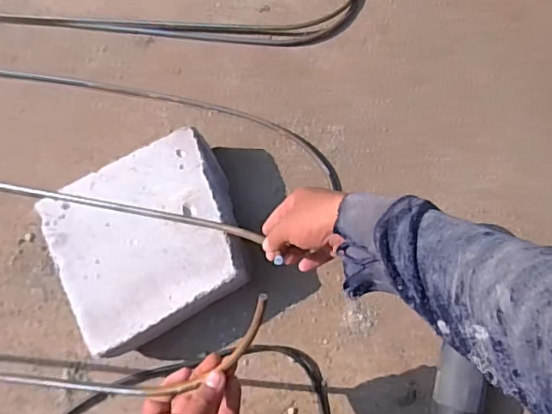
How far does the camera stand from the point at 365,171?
65.5 cm

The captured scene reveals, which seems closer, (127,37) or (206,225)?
(206,225)

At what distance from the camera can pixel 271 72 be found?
70.1 centimetres

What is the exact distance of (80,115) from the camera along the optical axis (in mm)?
729

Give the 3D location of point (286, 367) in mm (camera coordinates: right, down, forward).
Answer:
(17, 183, 616)

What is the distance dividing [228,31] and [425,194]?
370 millimetres

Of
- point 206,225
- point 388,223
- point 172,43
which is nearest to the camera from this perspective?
point 388,223

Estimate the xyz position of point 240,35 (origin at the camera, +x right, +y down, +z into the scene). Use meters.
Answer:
(-0.051, -0.250, 0.718)

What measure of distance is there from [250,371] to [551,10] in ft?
2.164

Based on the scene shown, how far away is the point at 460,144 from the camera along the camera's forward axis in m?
0.636

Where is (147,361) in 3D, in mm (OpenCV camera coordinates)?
(-143, 175, 650)

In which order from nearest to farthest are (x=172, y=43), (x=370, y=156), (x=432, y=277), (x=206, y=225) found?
(x=432, y=277), (x=206, y=225), (x=370, y=156), (x=172, y=43)

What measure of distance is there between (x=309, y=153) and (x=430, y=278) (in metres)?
0.371

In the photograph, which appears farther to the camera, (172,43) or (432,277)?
(172,43)

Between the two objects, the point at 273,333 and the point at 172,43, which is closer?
the point at 273,333

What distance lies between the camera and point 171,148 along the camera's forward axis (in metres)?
0.623

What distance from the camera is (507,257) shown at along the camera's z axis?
0.280 meters

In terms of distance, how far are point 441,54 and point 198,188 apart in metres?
0.386

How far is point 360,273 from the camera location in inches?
15.73

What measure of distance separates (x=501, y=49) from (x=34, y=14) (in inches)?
27.21

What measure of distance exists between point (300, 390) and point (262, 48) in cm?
45.1

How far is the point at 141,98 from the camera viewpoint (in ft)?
2.382

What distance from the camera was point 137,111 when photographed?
723 mm
